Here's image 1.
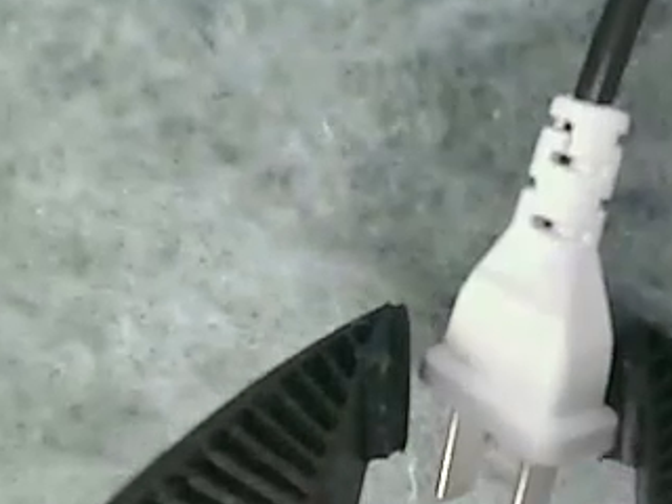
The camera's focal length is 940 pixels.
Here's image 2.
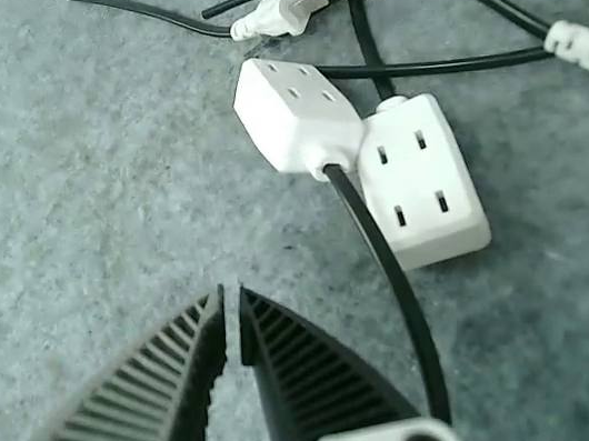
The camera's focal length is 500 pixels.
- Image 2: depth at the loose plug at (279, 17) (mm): 192
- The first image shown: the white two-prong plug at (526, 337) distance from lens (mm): 107
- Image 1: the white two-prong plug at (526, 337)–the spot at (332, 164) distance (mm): 34
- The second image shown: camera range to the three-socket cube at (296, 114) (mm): 152
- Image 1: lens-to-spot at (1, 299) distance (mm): 139
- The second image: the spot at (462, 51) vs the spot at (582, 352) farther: spot at (462, 51)
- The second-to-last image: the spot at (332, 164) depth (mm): 122
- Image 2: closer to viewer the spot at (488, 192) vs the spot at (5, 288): spot at (488, 192)
